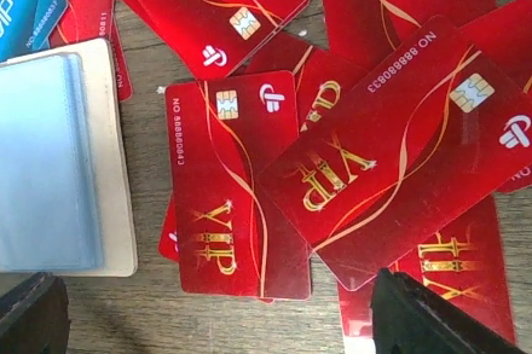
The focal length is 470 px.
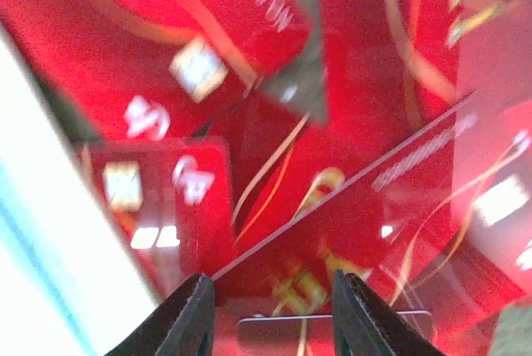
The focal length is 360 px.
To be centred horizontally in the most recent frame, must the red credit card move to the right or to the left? right
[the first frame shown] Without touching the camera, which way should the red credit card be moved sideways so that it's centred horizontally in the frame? left
